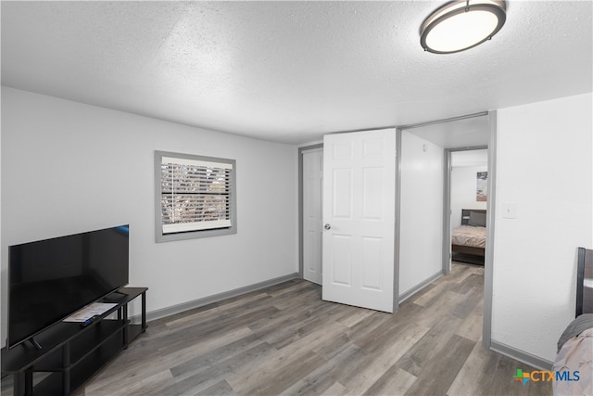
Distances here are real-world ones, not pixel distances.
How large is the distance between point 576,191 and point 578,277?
2.15 feet

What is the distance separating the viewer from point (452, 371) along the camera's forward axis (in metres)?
1.97

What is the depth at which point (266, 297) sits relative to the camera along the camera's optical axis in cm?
341

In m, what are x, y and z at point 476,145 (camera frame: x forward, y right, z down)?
(4.00, 2.94, -0.86)

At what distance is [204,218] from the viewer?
10.3 ft

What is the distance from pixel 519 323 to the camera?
2.15 meters

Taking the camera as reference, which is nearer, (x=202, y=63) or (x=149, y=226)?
(x=202, y=63)

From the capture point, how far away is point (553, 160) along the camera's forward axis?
1996 millimetres

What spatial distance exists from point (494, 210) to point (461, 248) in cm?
331

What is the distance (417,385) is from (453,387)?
26 cm

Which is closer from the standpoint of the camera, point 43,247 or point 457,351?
point 43,247

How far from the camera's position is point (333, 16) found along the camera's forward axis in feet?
3.60

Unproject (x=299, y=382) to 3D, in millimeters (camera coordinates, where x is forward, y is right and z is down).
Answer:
(1847, 24, 1388)

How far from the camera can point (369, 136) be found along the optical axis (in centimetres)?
304

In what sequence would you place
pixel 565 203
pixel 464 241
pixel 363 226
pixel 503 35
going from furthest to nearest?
1. pixel 464 241
2. pixel 363 226
3. pixel 565 203
4. pixel 503 35

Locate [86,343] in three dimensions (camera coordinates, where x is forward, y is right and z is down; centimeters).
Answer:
(196, -168, 116)

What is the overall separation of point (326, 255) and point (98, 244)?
97.7 inches

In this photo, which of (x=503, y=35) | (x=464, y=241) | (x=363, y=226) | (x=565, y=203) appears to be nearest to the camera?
(x=503, y=35)

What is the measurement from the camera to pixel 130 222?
2.57 metres

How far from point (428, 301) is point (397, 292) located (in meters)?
0.66

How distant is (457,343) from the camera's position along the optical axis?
7.72 ft

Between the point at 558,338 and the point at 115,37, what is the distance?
365cm
